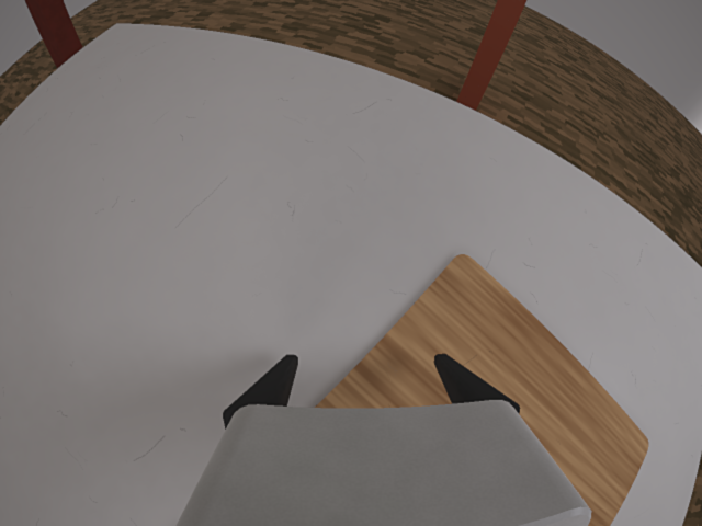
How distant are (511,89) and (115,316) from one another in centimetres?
225.3

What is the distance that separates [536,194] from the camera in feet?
0.86

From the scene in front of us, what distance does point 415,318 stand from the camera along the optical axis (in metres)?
0.20

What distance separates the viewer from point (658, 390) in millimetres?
195

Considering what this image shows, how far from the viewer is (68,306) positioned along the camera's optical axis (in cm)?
18.2

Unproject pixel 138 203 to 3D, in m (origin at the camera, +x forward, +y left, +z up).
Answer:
(0.222, 0.168, 0.047)

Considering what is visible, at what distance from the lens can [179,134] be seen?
253 millimetres

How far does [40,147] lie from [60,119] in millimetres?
43

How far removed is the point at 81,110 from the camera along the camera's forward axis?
0.27 m

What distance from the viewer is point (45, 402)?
5.94 inches

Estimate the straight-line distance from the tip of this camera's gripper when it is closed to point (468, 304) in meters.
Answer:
0.08

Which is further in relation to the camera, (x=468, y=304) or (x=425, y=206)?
(x=425, y=206)

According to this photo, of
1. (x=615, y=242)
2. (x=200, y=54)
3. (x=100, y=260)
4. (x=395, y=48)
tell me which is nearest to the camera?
(x=100, y=260)

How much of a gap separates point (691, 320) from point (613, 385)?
0.595 feet

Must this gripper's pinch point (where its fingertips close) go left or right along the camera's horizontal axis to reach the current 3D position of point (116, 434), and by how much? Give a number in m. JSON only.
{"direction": "left", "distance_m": 0.159}

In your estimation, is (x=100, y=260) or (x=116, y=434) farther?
(x=100, y=260)

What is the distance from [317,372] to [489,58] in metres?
1.61

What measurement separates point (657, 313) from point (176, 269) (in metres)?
0.43

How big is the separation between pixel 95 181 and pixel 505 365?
0.36 metres

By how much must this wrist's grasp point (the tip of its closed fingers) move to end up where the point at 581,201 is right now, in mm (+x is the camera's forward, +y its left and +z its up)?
(93, -220, 115)

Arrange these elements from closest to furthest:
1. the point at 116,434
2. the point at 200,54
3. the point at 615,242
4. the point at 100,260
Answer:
the point at 116,434
the point at 100,260
the point at 615,242
the point at 200,54

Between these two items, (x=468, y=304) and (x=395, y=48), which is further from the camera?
(x=395, y=48)

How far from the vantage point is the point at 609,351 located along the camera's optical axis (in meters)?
0.21

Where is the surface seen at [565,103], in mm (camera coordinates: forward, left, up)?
(1779, -1496, 1113)

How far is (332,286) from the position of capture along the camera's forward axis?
210 mm

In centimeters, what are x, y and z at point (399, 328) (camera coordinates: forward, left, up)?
(20.0, -3.0, -4.0)
